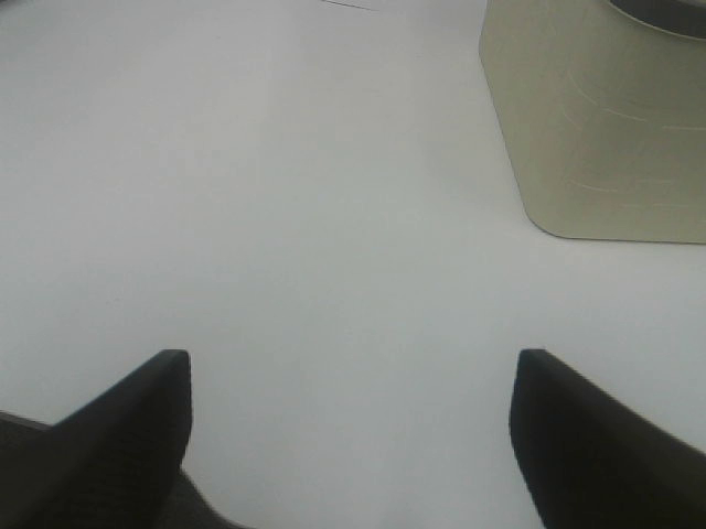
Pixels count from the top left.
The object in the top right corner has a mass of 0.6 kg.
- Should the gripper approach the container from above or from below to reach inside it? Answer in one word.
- above
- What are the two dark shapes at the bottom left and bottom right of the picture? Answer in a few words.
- the gripper's fingers
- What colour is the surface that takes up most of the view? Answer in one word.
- white
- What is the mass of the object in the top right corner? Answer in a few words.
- 0.6 kg
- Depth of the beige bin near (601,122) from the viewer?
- 374 mm, roughly.
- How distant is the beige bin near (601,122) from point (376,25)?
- Roughly 369 mm.
